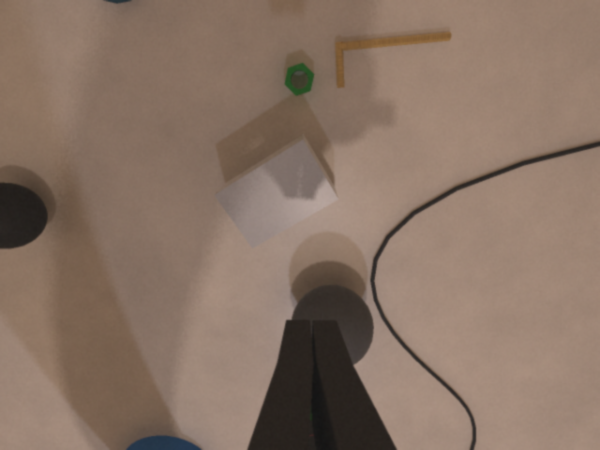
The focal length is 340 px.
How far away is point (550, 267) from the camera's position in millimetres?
251

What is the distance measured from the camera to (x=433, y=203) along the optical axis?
233 millimetres

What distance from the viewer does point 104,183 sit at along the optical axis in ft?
0.771

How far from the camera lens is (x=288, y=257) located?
0.826 ft

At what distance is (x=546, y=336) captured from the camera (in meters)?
0.271

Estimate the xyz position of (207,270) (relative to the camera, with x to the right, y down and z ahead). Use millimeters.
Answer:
(-69, 34, 257)

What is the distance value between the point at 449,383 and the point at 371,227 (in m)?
0.159

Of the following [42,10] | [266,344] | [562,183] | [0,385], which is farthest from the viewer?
[0,385]

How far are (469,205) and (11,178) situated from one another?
313 millimetres

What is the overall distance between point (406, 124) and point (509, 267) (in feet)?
0.433

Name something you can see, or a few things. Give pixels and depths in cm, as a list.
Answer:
- ball (342, 311): 21.5 cm
- block (277, 192): 20.5 cm
- hex key (382, 43): 19.9 cm
- nut (291, 73): 20.1 cm

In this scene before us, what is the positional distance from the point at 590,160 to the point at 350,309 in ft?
0.603

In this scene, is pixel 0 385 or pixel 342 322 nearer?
pixel 342 322

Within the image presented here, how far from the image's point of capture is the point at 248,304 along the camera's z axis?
0.874ft

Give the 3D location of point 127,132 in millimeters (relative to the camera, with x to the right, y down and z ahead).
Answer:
(-111, -60, 223)

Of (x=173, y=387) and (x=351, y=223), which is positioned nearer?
(x=351, y=223)

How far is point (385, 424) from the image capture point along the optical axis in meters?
0.307

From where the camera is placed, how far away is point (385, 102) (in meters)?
0.214
